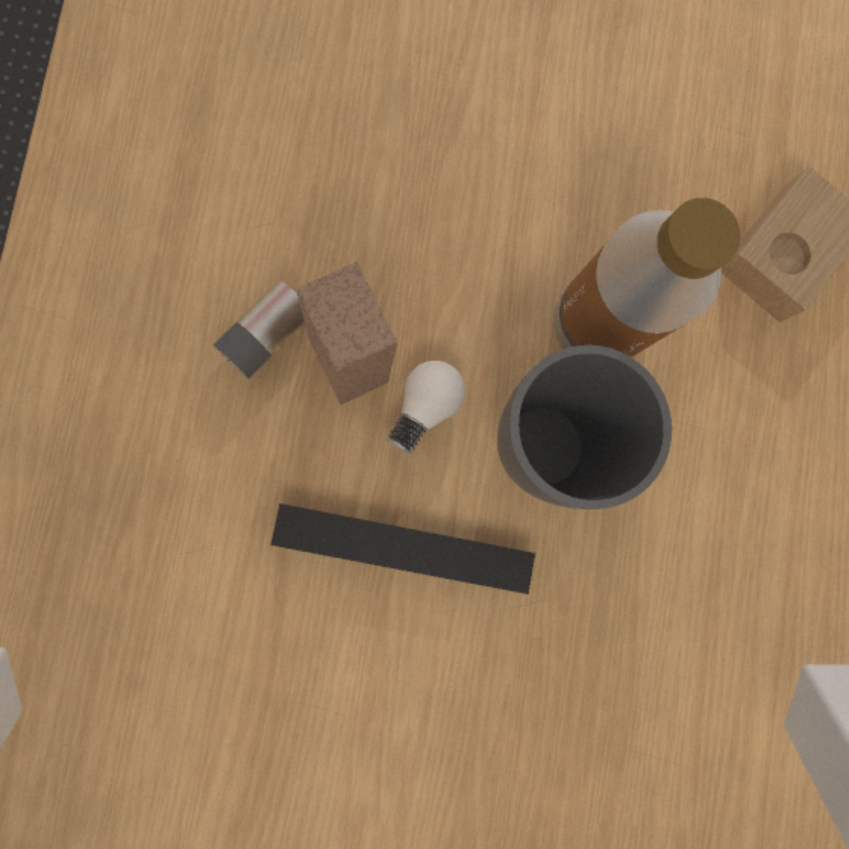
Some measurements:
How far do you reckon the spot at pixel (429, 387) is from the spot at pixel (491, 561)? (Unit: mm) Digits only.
98
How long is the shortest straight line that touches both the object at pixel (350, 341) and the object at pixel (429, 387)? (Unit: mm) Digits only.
9
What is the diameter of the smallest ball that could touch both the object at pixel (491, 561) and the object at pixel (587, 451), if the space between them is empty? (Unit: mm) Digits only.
31
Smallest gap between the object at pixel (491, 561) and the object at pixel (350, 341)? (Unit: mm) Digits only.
59
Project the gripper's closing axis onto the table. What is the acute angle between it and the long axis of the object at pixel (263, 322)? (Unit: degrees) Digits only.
49
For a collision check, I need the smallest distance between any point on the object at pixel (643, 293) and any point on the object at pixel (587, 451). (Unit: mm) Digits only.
18
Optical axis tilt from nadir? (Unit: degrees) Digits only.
9
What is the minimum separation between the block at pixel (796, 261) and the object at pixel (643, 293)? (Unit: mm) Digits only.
52
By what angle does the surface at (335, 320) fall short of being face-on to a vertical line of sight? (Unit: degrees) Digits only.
0
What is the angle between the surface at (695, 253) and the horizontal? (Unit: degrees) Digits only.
0
